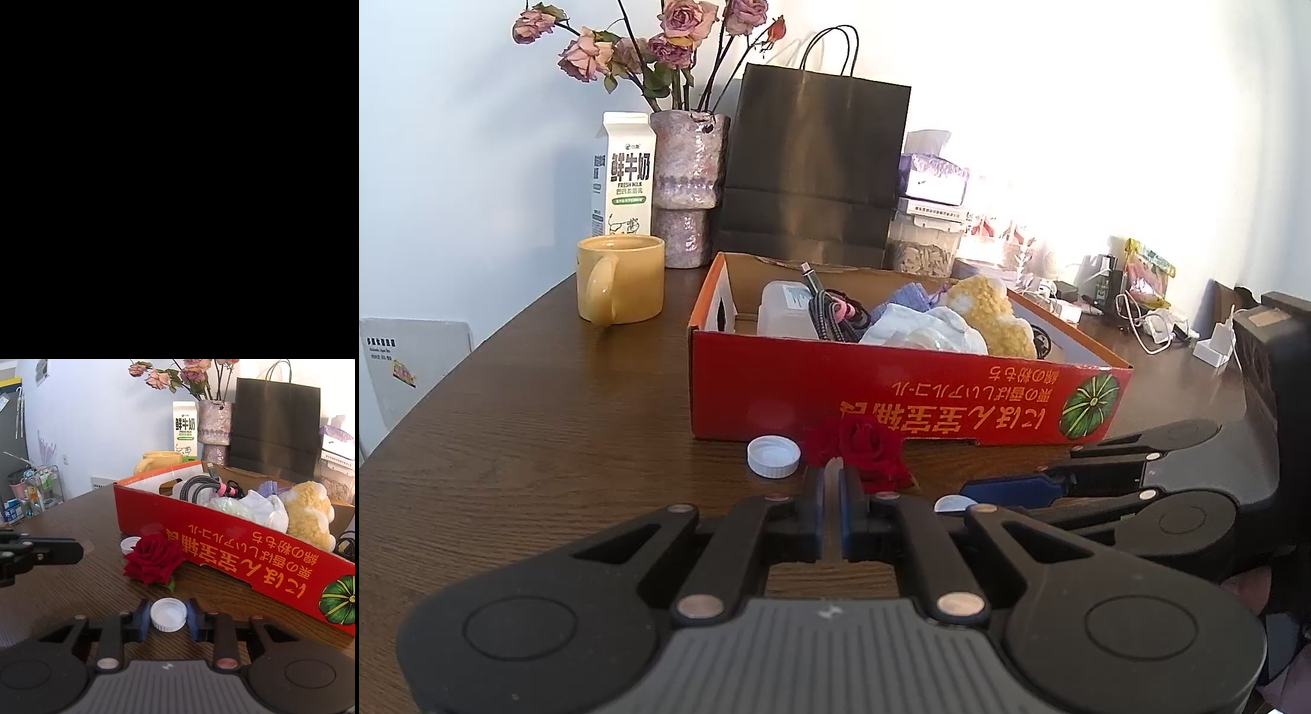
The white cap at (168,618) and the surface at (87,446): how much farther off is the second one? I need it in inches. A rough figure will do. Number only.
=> 40
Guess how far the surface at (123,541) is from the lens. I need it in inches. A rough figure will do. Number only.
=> 10
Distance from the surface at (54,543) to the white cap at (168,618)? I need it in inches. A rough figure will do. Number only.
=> 4
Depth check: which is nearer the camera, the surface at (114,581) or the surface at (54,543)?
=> surface at (54,543)
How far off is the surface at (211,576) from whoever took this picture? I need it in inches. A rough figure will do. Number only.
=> 8
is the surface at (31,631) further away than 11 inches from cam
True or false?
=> false
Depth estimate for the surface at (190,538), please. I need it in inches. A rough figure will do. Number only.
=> 8
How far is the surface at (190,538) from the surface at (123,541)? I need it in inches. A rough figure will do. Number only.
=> 4
